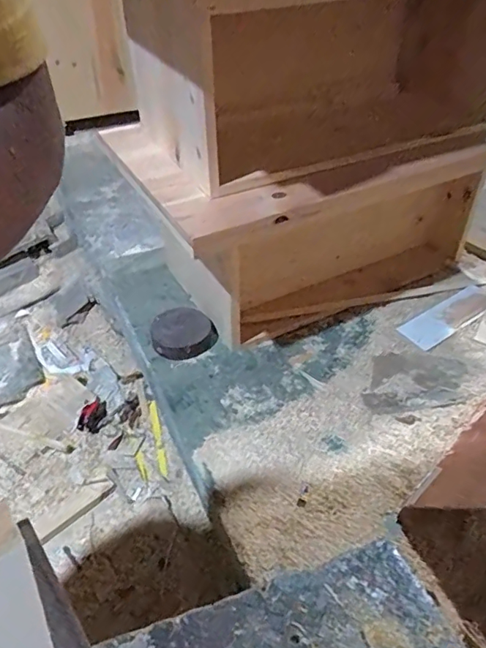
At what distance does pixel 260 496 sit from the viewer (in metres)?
0.890

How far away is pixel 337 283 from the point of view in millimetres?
1271

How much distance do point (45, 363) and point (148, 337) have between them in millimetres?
592

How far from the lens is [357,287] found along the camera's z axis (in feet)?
4.181

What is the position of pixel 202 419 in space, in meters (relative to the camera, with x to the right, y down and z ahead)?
(-0.083, 0.195, 1.045)

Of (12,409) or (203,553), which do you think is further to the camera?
(12,409)

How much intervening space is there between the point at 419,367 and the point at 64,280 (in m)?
1.262

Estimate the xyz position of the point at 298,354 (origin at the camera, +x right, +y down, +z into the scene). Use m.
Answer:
(0.127, 0.069, 1.161)

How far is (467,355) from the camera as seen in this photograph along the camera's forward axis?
1084 mm

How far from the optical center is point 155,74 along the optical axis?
1.040 metres

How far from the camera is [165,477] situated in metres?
1.282

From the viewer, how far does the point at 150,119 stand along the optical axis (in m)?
1.153

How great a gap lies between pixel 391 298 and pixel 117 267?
2.557 ft

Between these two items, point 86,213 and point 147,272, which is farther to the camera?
point 86,213

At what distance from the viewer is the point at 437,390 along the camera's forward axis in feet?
3.405

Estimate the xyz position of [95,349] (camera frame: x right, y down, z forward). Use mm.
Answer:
(-478, 82, 1660)

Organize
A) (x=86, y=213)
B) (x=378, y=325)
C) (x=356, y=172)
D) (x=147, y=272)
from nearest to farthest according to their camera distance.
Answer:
1. (x=356, y=172)
2. (x=378, y=325)
3. (x=147, y=272)
4. (x=86, y=213)

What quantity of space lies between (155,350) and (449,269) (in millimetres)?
796

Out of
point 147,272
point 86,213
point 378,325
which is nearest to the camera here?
point 378,325

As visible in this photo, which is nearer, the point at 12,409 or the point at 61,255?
the point at 12,409

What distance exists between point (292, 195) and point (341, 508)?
0.558 meters

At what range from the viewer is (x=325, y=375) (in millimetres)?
1107

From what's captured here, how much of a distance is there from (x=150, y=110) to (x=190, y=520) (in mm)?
936
